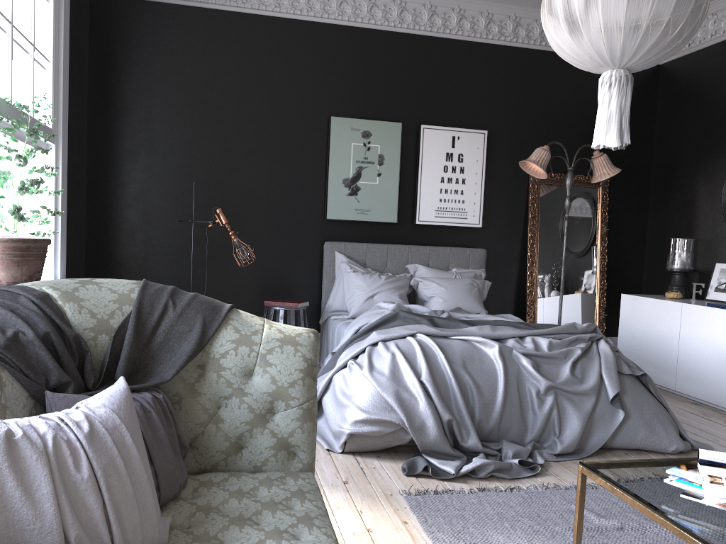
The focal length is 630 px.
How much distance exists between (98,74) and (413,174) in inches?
129

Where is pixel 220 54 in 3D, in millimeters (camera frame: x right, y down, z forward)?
(-1406, -2273, 6216)

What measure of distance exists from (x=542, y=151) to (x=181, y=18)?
12.4 ft

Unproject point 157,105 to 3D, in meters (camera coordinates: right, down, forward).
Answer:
(-2.01, -1.74, 6.12)

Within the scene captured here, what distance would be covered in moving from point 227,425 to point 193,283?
414cm

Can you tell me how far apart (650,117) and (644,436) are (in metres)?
4.57

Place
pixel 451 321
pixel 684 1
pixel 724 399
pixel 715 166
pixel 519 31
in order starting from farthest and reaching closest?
pixel 519 31, pixel 715 166, pixel 724 399, pixel 451 321, pixel 684 1

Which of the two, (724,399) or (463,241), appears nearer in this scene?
(724,399)

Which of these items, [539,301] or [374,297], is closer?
[374,297]

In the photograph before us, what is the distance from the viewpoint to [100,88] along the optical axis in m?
6.00

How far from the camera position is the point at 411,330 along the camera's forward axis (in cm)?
446

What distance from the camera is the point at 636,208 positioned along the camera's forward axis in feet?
24.2

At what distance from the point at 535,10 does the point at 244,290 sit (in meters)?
4.33

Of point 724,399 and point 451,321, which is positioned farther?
point 724,399

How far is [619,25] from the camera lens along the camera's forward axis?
113 inches

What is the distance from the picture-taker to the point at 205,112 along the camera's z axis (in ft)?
20.4

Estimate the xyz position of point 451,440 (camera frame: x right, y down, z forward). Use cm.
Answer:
(54, 96, 386)

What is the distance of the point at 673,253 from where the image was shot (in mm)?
6562

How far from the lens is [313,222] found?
21.5 ft

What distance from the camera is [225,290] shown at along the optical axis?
6.41 metres

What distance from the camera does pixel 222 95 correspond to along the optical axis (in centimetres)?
625

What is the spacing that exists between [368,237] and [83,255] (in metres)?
2.82

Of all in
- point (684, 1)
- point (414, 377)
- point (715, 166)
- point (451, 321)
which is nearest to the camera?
point (684, 1)
